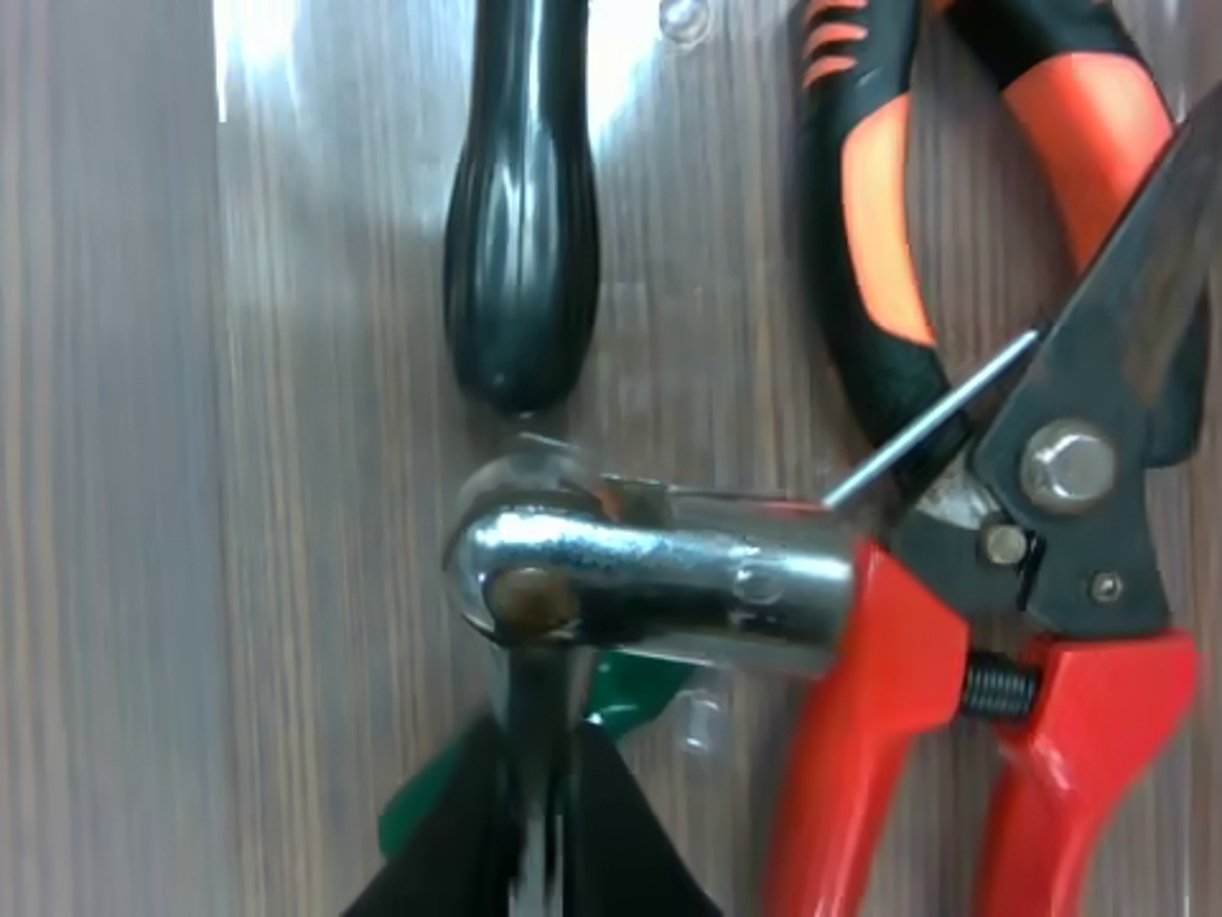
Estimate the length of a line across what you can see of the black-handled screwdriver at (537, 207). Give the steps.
Real size ≈ 2.2 cm
Opposite edges: (449, 207), (596, 207)
Apparent size = 596 − 449 = 147 px
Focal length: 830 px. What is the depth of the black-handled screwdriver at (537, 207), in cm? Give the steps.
Distance = focal length × real size ÷ apparent size = 830 × 2.2 ÷ 147 = 12.4 cm
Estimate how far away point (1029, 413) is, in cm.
11.7
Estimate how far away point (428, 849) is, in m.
0.064
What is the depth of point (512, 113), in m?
0.120
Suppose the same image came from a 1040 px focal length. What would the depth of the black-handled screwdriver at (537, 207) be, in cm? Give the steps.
Distance = focal length × real size ÷ apparent size = 1040 × 2.2 ÷ 147 = 15.6 cm
